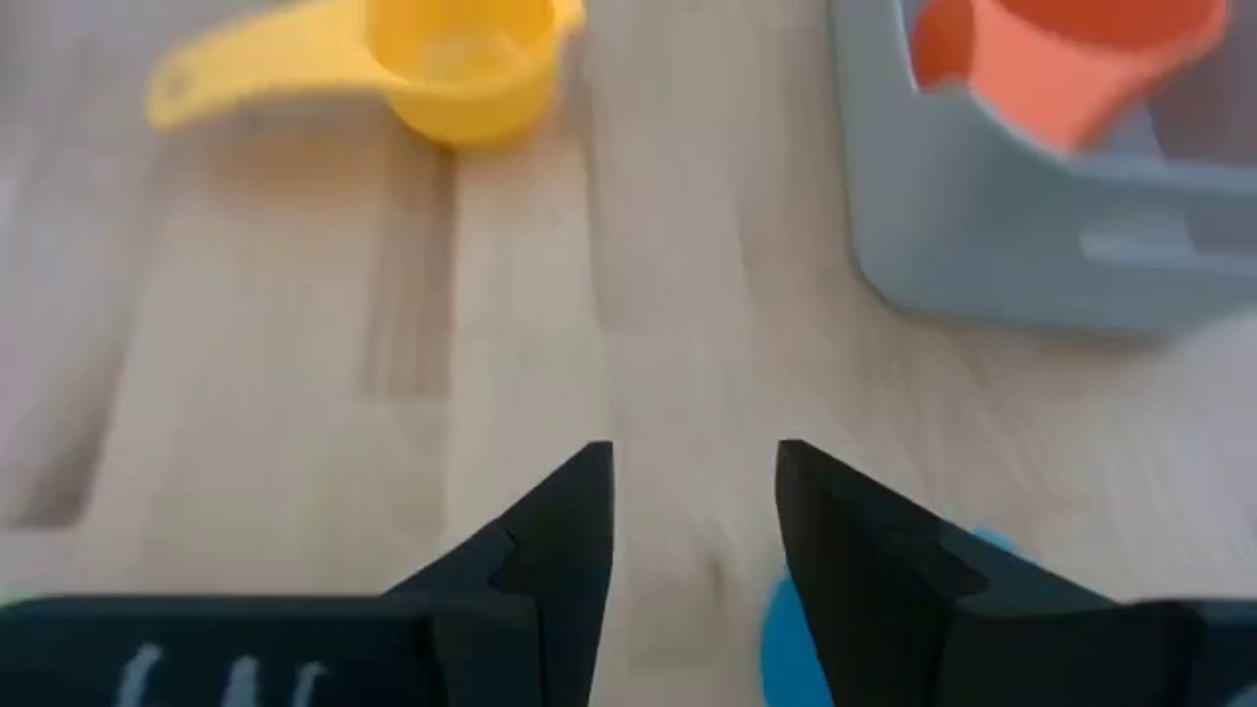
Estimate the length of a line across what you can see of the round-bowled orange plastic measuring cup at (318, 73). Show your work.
Physical span ≈ 12.9 cm
Edge pixels: (154, 73), (558, 73)
Apparent span = 558 - 154 = 404 px
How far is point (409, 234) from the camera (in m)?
0.205
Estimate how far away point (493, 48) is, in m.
0.232
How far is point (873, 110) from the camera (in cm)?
18.8
